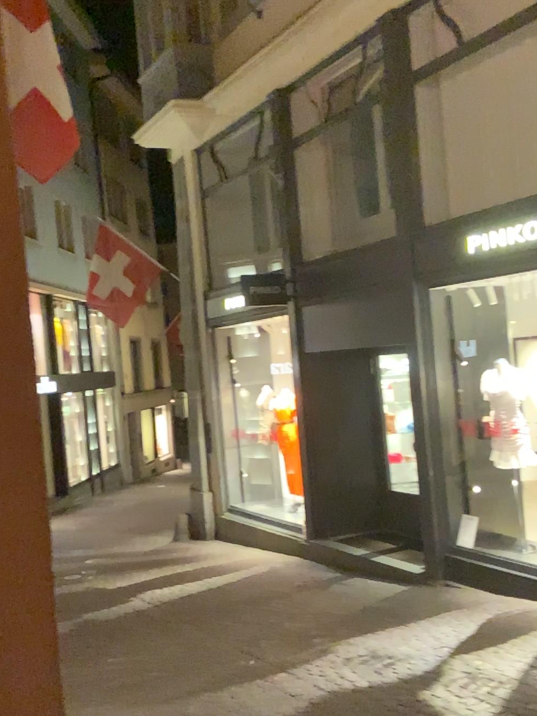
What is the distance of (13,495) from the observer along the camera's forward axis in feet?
7.37

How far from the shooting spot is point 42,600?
227cm

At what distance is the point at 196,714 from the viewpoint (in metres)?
4.96

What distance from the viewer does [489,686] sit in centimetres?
498

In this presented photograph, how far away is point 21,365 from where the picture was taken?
2290 mm
